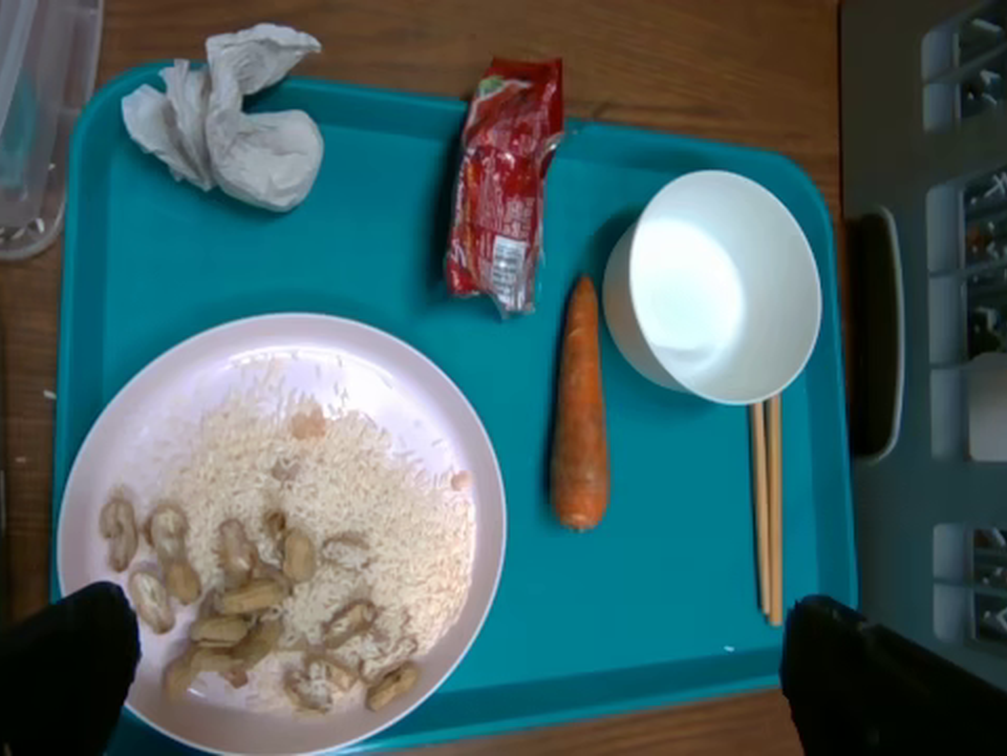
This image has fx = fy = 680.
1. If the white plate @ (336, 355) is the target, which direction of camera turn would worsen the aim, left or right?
right
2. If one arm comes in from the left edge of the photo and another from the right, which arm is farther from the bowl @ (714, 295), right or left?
left
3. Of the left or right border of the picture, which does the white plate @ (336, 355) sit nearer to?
left
